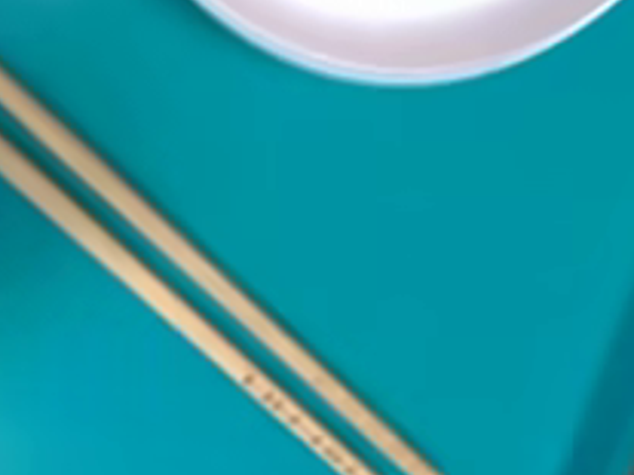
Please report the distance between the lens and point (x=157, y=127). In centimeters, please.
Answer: Depth: 25.5 cm.
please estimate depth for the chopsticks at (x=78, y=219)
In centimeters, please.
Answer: The depth is 25.4 cm.
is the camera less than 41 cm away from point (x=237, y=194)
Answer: Yes
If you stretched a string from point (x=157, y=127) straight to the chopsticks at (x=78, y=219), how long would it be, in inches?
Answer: Somewhere around 1.2 in.
